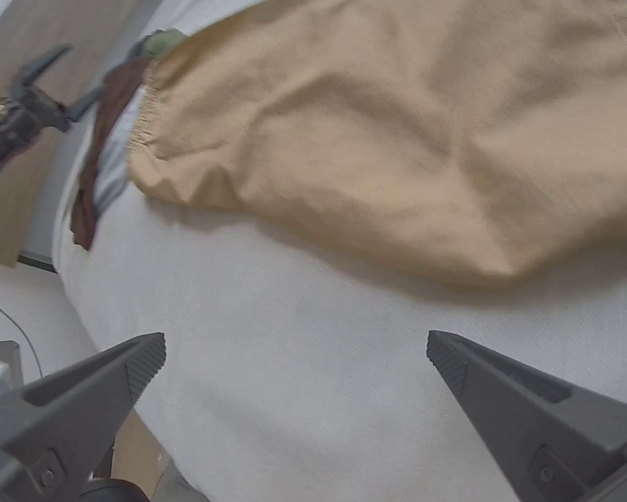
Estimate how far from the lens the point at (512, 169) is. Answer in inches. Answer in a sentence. Measured from the camera, the point at (512, 169) is 4.4 in away.
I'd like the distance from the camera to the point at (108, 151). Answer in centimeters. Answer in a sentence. Looking through the camera, the point at (108, 151) is about 39.3 cm away.
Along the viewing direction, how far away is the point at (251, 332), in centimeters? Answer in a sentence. The point at (251, 332) sits 18.6 cm from the camera.
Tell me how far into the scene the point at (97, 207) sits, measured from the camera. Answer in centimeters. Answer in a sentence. Relative to the camera, the point at (97, 207) sits at a depth of 42.0 cm.
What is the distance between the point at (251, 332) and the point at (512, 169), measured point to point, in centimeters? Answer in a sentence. Taking depth into account, the point at (251, 332) and the point at (512, 169) are 17.5 cm apart.
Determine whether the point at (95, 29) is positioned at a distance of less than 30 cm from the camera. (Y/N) N
